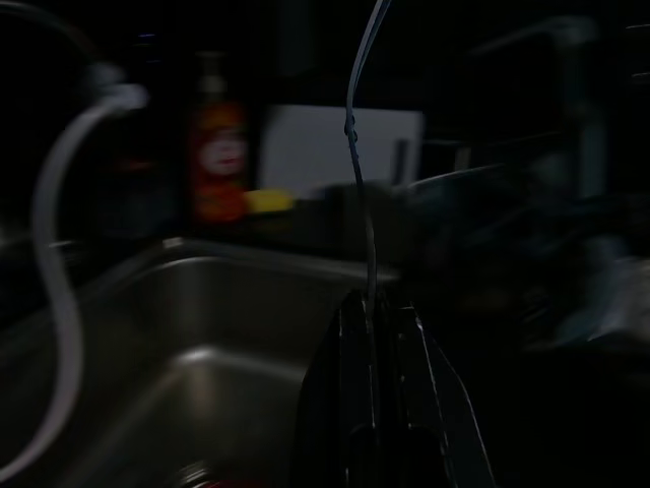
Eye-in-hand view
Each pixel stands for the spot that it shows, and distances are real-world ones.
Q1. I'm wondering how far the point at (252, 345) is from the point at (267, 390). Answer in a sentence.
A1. The real-world distance between the point at (267, 390) and the point at (252, 345) is approximately 7.6 cm.

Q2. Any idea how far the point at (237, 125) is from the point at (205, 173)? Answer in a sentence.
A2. The point at (237, 125) and the point at (205, 173) are 9.5 cm apart.

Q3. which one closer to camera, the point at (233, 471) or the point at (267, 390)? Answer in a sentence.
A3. Of the point at (233, 471) and the point at (267, 390), the shallower in depth is the point at (233, 471).

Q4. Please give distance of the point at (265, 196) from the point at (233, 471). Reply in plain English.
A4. Straight-line distance, the point at (265, 196) to the point at (233, 471): 44.2 cm.

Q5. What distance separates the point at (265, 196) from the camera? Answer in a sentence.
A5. The estimated depth of the point at (265, 196) from the camera is 75.7 cm.

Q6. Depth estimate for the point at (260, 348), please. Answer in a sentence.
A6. The camera is separated from the point at (260, 348) by 66.7 cm.

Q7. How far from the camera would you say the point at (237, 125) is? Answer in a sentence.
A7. Measured from the camera, the point at (237, 125) is 67.6 cm away.

